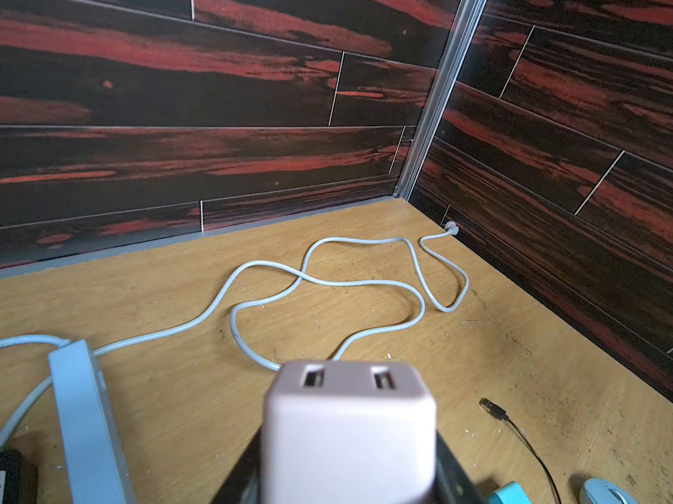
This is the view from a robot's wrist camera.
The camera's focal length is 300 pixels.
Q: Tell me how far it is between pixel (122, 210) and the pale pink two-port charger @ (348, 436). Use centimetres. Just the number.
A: 45.5
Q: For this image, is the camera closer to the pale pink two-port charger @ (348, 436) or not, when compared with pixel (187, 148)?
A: yep
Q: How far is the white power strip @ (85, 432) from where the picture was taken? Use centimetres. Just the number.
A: 22.2
